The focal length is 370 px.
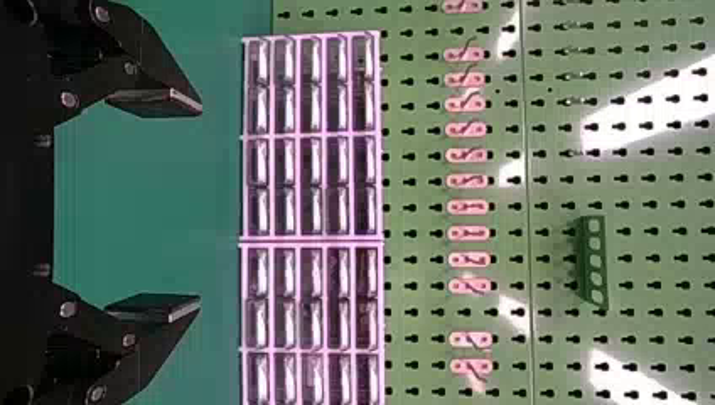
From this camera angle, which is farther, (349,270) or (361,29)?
(361,29)

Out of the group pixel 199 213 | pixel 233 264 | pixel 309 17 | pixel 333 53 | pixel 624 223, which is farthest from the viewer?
pixel 309 17

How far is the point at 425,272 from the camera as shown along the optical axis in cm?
69.5

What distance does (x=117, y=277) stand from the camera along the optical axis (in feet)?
1.042

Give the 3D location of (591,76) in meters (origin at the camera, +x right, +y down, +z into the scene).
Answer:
(0.451, -0.252, 0.702)

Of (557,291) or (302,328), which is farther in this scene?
(557,291)

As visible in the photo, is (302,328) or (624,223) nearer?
(302,328)

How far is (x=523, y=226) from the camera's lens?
0.686m

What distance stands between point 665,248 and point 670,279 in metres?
0.056

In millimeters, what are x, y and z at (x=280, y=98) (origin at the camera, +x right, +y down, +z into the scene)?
(-125, -170, 578)

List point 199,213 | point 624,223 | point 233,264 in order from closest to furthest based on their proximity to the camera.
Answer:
point 199,213
point 233,264
point 624,223

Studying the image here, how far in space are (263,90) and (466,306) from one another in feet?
1.717

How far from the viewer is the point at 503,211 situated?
2.265 feet

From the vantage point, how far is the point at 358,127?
0.568 m

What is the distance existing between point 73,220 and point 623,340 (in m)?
0.849

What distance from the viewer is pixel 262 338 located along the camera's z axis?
548mm

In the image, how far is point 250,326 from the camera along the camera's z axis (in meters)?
0.555

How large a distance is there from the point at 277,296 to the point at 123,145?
31.2 cm

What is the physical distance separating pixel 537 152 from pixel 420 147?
0.222 meters

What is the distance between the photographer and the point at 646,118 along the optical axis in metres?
0.679

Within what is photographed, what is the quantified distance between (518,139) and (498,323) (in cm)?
35.1

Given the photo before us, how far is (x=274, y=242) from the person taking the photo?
0.562 m

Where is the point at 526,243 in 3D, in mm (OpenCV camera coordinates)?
(316, 72, 684)
